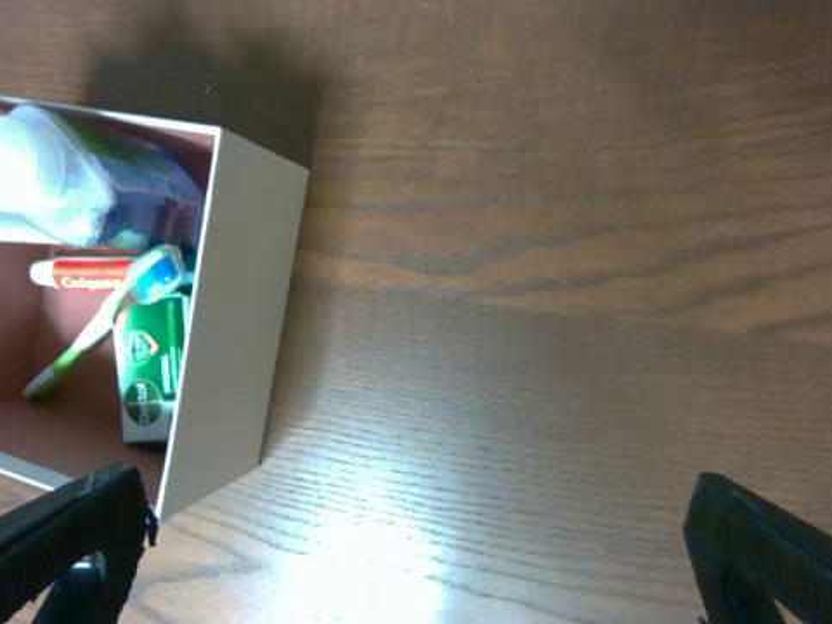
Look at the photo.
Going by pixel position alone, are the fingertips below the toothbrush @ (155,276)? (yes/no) Yes
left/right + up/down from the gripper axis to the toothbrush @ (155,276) 14.2 centimeters to the left, then 4.1 centimeters down
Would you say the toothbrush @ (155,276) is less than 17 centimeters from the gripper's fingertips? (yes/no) No
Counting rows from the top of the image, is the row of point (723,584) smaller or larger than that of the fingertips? Larger
